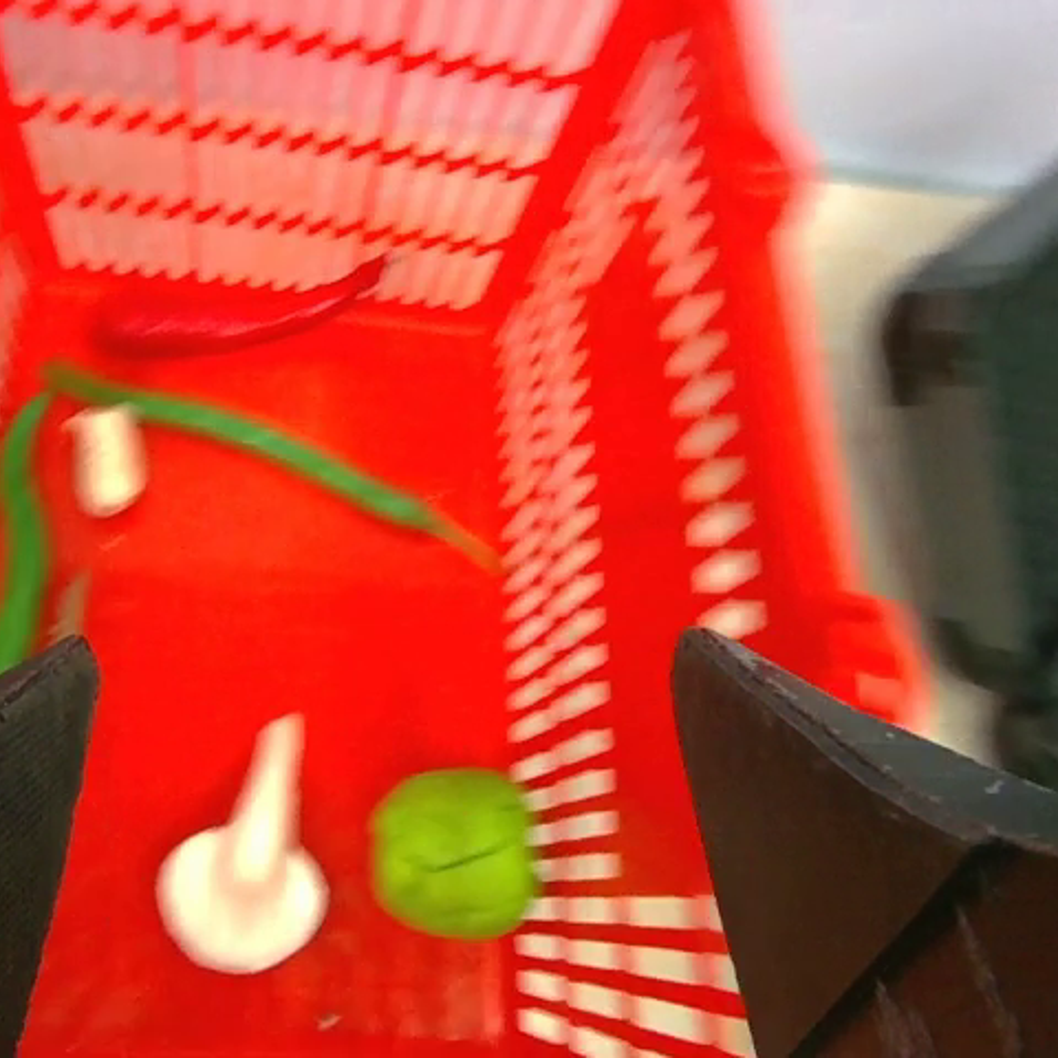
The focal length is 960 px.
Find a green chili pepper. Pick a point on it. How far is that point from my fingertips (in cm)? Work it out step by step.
Where the fingertips would meet: pixel (390, 653), depth ~ 14.9 cm
Green chili pepper: pixel (164, 408), depth ~ 49.0 cm
Ahead = object depth - fingertip depth = 49.0 - 14.9 = 34.1 cm
Right of the fingertips ~ -11.6 cm
Down from the fingertips ~ -8.1 cm
Straight-line distance = sqrt(ahead**2 + right**2 + down**2) = sqrt(34.1**2 + (-11.6)**2 + (-8.1)**2) = 36.9 cm
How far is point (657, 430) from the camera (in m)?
0.34
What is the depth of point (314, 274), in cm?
51.1
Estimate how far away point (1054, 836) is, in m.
0.07
